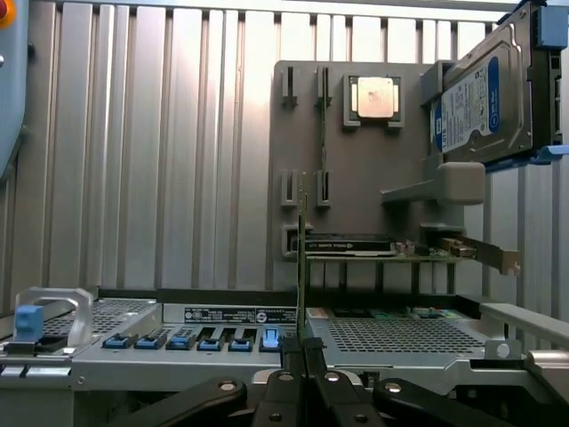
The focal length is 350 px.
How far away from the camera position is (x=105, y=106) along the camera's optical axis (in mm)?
377

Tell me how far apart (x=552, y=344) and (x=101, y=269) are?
40.2 centimetres

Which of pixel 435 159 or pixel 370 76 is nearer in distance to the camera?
pixel 435 159

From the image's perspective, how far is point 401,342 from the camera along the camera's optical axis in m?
0.255

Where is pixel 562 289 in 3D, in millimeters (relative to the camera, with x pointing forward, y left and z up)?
(388, -312, -81)

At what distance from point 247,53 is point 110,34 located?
5.97 inches

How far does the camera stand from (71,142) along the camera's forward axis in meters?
0.373

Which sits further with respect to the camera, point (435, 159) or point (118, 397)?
point (435, 159)

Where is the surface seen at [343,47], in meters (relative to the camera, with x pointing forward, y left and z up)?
(0.388, -0.067, 0.189)

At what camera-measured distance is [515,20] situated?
24.6 cm

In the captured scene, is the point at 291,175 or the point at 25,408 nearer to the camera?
the point at 25,408

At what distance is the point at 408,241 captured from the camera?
0.343m

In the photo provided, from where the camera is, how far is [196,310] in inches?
14.01

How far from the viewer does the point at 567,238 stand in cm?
39.0

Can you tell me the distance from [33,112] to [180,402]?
15.95 inches

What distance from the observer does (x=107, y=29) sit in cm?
37.8

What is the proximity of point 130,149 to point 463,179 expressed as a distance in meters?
0.323
